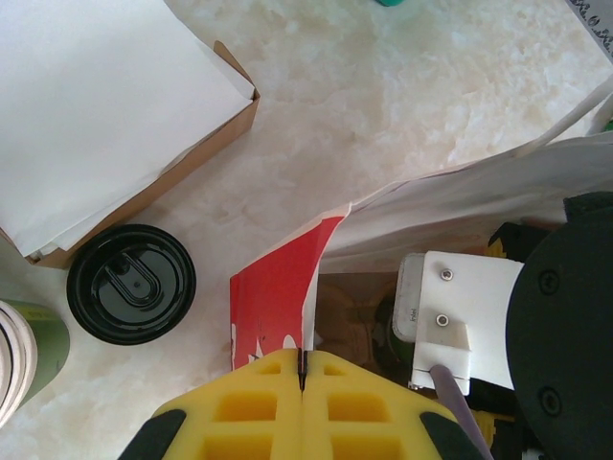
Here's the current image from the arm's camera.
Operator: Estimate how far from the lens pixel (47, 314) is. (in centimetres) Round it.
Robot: 25 centimeters.
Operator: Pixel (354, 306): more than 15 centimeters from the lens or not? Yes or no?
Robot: Yes.
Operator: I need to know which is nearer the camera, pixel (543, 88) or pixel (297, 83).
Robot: Pixel (297, 83).
